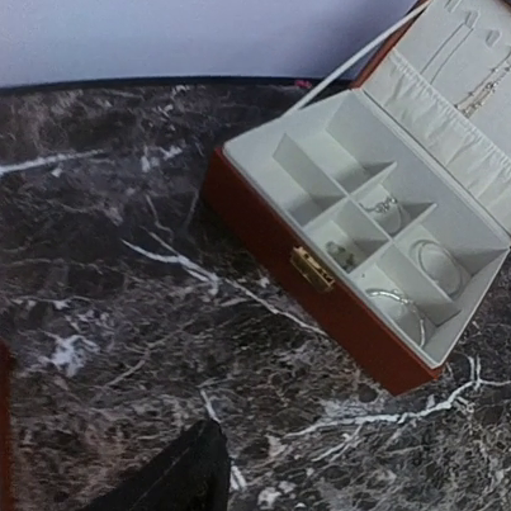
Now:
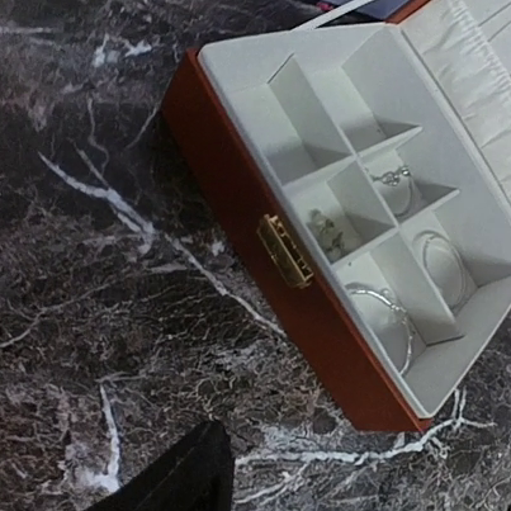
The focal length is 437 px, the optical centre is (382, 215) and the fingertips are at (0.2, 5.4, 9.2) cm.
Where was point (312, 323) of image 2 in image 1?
[343, 319]
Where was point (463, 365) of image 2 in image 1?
[459, 329]
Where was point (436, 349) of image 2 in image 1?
[443, 326]
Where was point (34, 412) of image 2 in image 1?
[156, 416]
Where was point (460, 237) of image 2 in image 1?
[447, 239]
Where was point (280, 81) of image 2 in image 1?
[282, 154]
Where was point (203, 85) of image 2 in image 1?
[230, 170]
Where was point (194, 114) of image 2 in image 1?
[229, 191]
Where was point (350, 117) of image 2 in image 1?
[340, 167]
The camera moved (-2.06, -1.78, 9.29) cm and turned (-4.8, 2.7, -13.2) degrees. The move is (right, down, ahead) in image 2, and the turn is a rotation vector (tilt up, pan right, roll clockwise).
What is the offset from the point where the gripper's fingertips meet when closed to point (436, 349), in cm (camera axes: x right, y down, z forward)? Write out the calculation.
In image 1: (443, 326)
Lens distortion: small
With the camera's turn undone = (443, 326) rotated by (4.8, -2.7, 13.2) degrees = (399, 296)
Parallax in y = 296 - 349 = -53 px
Pixels from centre = 296 - 215 = 81 px
Depth = (focal length * move down - pixels from centre * move ahead) / parallax = (437 * (-1.78) - 81 * 9.29) / (-53) = (-777.86 - 752.49) / (-53) = -1530.35 / (-53) = 28.9 cm
Right of the camera: about 3.7 cm
Down from the camera: about 9.2 cm
Offset = (right, down, depth) - fingertips = (3.7, 9.2, 28.9) - (0.2, 5.4, 9.2) = (3.5, 3.8, 19.7) cm
Between the fingers? no
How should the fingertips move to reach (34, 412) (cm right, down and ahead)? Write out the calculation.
In image 1: (156, 416)
Lens distortion: too large to triangulate
Depth by eye: about 13.8 cm
Right of the camera: about -15.6 cm
Down from the camera: about 8.9 cm
Offset = (right, down, depth) - fingertips = (-15.6, 8.9, 13.8) - (0.2, 5.4, 9.2) = (-15.8, 3.5, 4.6) cm
Between the fingers? no
